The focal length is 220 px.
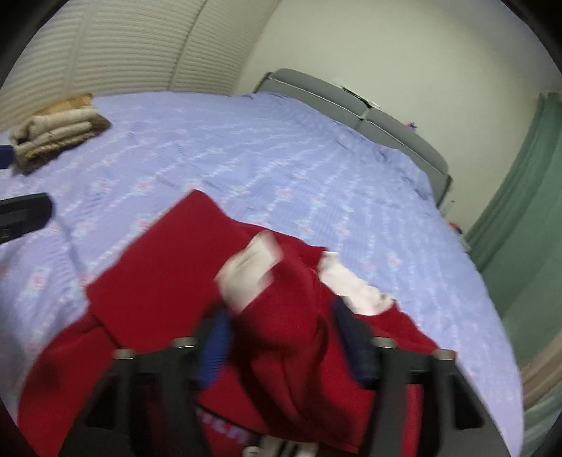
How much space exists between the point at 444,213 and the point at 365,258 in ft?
6.812

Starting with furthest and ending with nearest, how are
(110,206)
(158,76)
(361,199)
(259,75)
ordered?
(259,75) → (158,76) → (361,199) → (110,206)

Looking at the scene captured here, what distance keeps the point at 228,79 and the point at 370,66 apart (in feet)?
4.584

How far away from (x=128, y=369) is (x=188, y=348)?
0.026 metres

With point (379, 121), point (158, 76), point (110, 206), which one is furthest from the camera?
point (379, 121)

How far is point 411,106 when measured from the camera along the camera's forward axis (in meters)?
1.430

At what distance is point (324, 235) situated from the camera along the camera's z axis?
0.957 feet

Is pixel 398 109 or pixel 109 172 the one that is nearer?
pixel 109 172

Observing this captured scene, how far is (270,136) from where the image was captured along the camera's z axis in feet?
1.851

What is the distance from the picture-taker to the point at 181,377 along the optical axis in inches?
2.13

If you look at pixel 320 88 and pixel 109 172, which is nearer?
pixel 109 172

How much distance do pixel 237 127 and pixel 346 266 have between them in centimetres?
47.3

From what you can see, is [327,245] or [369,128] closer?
[327,245]

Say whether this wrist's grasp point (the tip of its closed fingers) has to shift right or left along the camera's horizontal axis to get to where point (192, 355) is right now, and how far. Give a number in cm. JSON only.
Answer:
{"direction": "left", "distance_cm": 3.4}

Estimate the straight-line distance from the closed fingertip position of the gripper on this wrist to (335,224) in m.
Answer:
0.219

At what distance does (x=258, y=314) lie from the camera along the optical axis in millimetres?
102

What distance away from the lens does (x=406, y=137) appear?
1427 millimetres

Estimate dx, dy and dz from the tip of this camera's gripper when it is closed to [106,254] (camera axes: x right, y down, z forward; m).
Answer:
(-0.158, -0.025, 0.017)

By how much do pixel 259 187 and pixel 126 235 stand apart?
0.196 m

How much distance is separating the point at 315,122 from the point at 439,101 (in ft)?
4.382

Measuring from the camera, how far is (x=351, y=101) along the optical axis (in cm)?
147.4

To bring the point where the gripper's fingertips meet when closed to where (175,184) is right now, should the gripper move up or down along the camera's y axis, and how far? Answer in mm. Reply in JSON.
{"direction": "up", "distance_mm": 108}

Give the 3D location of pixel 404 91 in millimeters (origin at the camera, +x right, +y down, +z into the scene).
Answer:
(1088, -1354, 1386)

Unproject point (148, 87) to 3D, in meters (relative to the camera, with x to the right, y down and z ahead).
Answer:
(-0.978, -1.120, 1.046)

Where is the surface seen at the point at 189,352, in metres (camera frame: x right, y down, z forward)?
(-0.034, 0.040, 0.066)

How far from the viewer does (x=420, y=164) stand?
4.633 feet

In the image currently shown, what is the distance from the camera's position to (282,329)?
0.331ft
